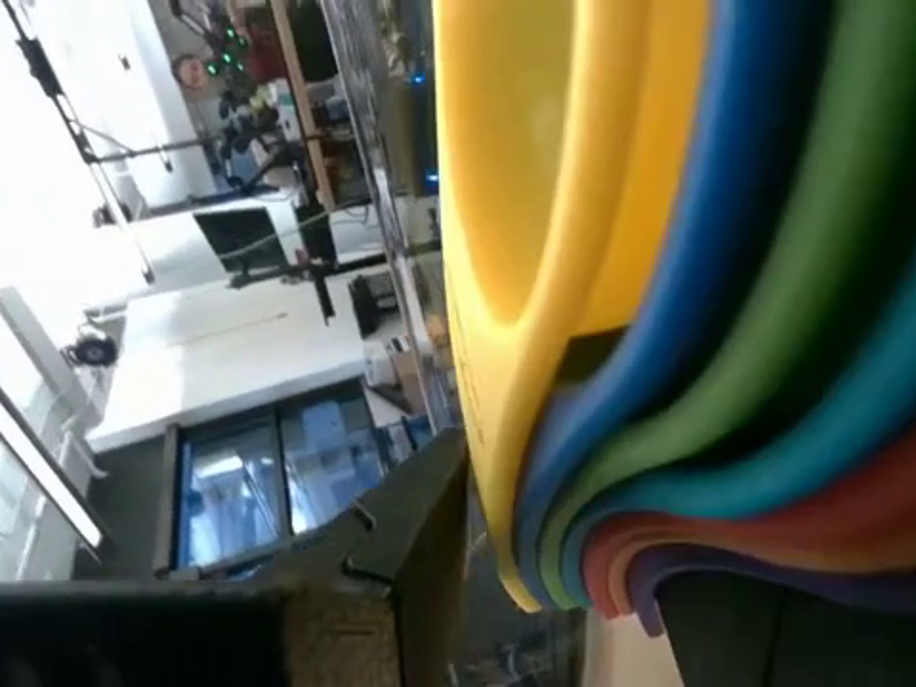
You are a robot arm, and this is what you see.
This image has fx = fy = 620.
tool-frame planar TCP move to the nested measuring cups at 678,287	right 3 millimeters / up 43 millimeters
